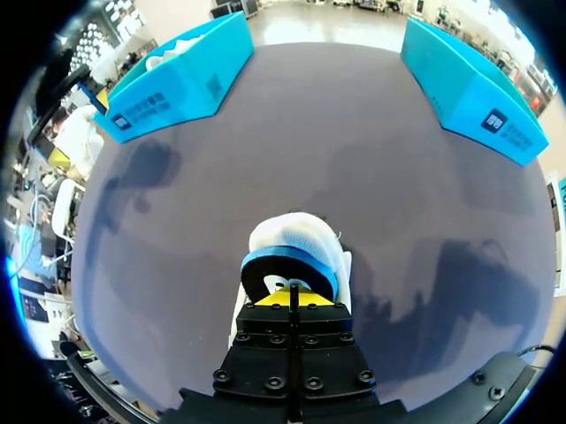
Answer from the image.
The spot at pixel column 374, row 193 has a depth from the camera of 207 millimeters.
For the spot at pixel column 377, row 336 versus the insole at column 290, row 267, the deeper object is the spot at pixel column 377, row 336.
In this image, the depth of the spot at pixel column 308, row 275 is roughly 102 millimeters.
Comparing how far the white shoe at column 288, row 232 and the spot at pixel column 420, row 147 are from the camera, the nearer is the white shoe at column 288, row 232.
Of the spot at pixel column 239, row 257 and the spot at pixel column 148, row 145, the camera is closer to the spot at pixel column 239, row 257.
